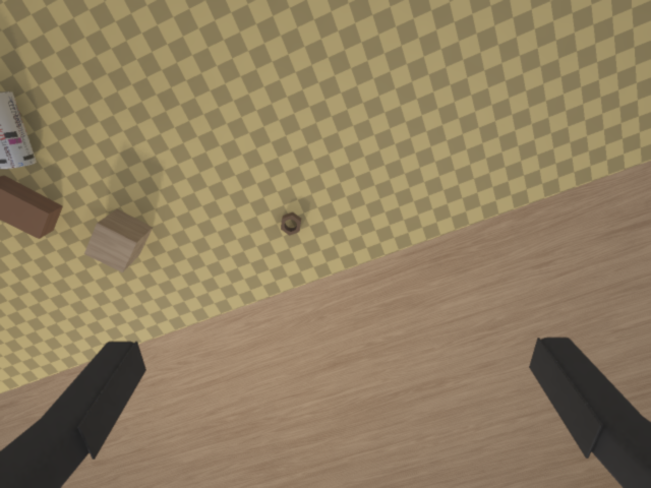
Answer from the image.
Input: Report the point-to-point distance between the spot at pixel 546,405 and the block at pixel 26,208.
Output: 174 centimeters.
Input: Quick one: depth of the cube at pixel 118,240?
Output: 36 centimeters.
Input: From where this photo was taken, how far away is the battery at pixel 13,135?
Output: 33 centimeters.
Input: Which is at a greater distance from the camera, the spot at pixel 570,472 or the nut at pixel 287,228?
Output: The spot at pixel 570,472.
